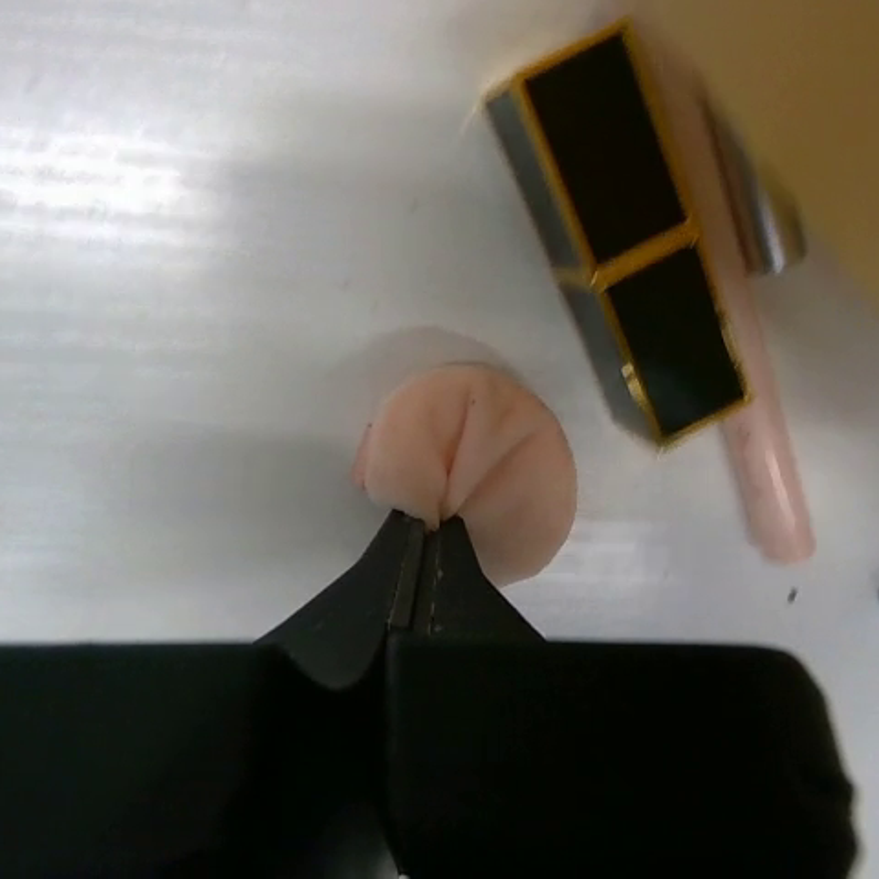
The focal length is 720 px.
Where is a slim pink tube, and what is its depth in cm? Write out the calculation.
Pixel: (757, 438)
Edge pixels: (658, 47), (788, 562)
Size in the image = √((788 − 658)² + (562 − 47)²) = 531 px
Actual size ≈ 11.7 cm
Depth = focal length × actual size ÷ size in the image = 720 × 11.7 ÷ 531 = 15.9 cm
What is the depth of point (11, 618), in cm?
14.4
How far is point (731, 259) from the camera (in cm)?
14.7
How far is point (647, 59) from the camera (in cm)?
11.9
